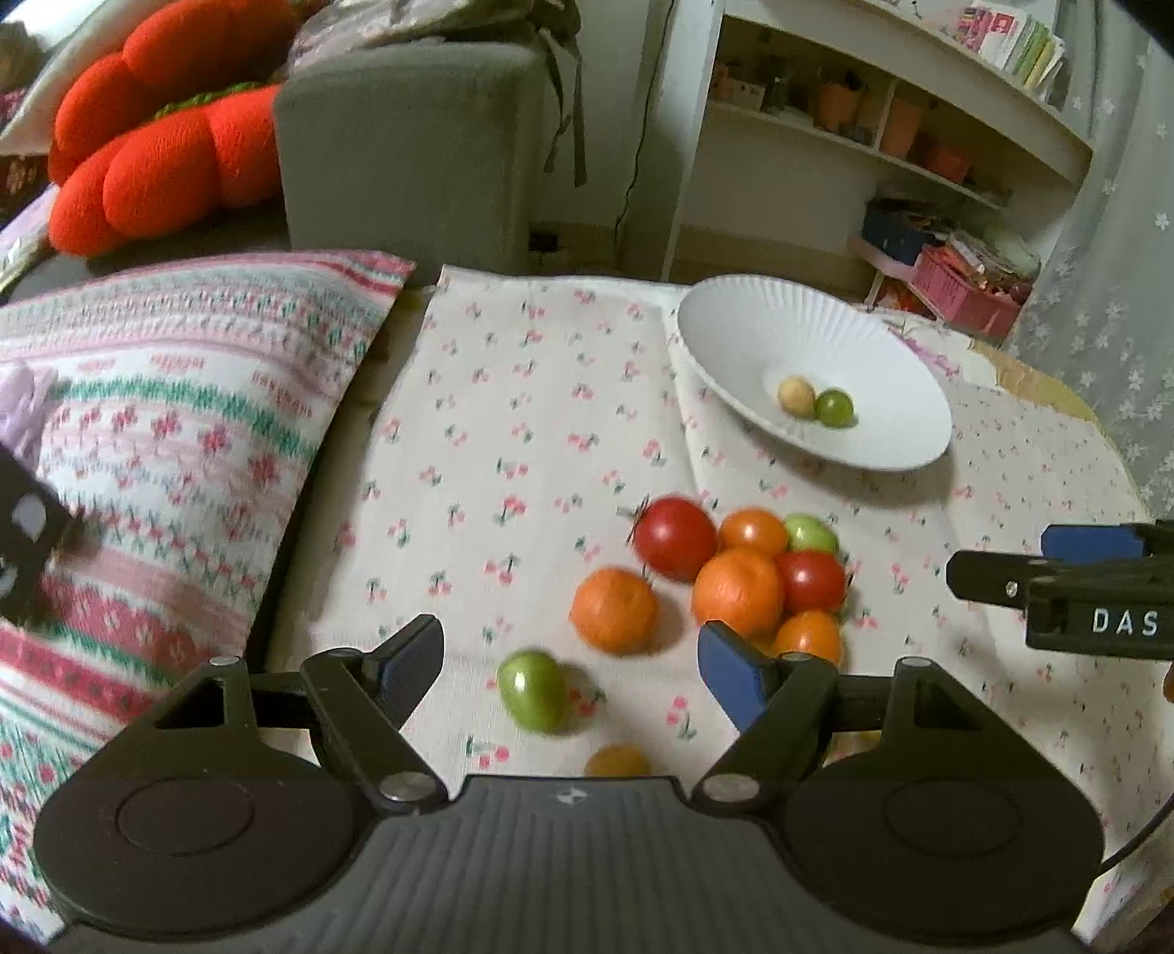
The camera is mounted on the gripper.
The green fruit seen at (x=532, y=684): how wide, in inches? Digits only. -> 1.0
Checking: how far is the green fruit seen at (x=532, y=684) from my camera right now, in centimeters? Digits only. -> 19.7
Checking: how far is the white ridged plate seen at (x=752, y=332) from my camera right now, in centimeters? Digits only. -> 38.5
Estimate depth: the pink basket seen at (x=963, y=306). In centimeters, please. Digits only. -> 93.6
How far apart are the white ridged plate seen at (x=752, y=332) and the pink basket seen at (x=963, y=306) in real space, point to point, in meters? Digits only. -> 0.983
